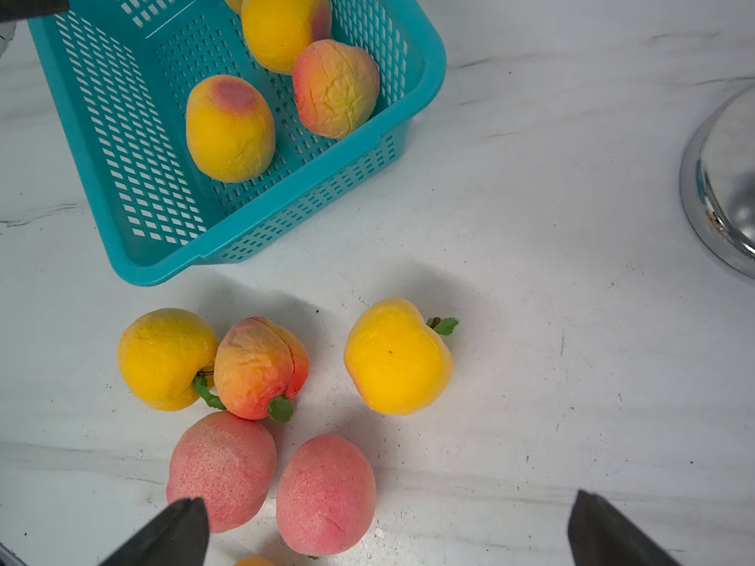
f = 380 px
is the yellow peach seen at column 230, row 119 farther than 180 mm from the gripper fingertips, measured straight-line? (yes/no)

yes

What lateral direction should the gripper take to retreat from the pink-orange peach seen at column 328, row 481?

right

Given the pink-orange peach seen at column 328, row 481, is the yellow peach seen at column 230, row 119 down or up from it in the picture?

up

